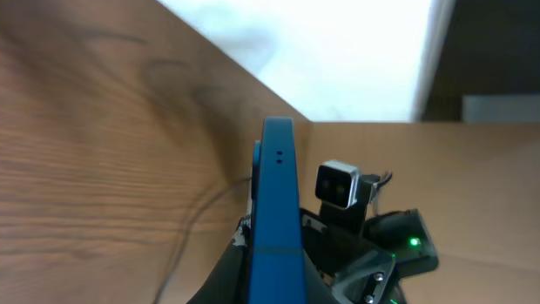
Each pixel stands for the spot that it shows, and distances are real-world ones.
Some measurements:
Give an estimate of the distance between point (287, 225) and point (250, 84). roughly 61.9cm
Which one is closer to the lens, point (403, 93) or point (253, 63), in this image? point (253, 63)
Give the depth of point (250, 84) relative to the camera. roughly 66.5cm
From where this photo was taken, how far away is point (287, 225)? roughly 7.4cm
